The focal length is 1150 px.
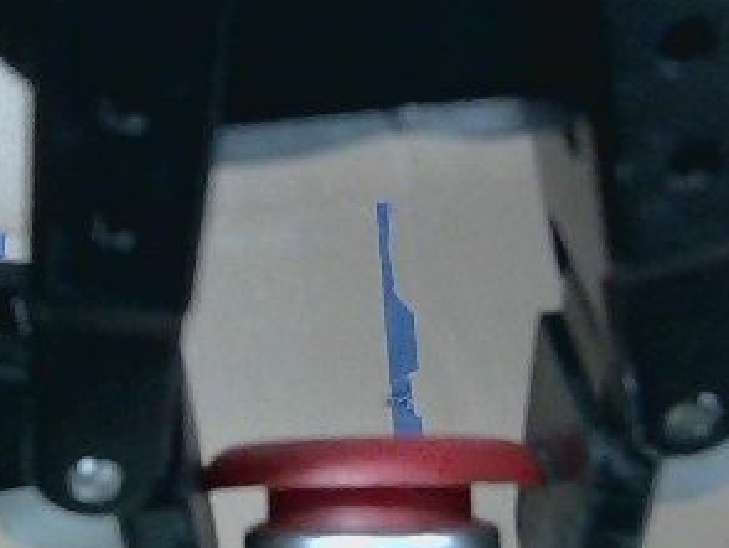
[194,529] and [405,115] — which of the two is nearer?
[405,115]

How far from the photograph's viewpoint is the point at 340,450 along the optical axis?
0.385 feet

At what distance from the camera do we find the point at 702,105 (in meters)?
0.079

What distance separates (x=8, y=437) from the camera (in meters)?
0.101

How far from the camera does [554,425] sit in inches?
4.82

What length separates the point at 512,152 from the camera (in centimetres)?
40.8

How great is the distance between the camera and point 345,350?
0.404 meters

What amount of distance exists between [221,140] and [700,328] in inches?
1.62

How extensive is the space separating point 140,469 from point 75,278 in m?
0.024

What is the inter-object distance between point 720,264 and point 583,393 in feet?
0.092

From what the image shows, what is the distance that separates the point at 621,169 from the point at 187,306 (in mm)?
33

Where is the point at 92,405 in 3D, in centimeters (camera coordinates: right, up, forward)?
(-2.2, -1.1, 9.3)

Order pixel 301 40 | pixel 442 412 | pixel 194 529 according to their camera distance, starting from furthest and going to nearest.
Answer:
1. pixel 442 412
2. pixel 194 529
3. pixel 301 40

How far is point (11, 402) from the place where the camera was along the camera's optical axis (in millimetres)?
100

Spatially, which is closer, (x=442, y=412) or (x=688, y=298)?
(x=688, y=298)

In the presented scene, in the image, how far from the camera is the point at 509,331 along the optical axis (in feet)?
1.331

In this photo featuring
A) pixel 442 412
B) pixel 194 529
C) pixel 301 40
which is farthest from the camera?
pixel 442 412

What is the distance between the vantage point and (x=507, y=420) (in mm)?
404

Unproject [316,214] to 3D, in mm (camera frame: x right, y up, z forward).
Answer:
(-17, 21, 405)

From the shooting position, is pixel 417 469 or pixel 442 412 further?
pixel 442 412

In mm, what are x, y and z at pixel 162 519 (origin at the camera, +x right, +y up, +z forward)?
(-19, -23, 108)
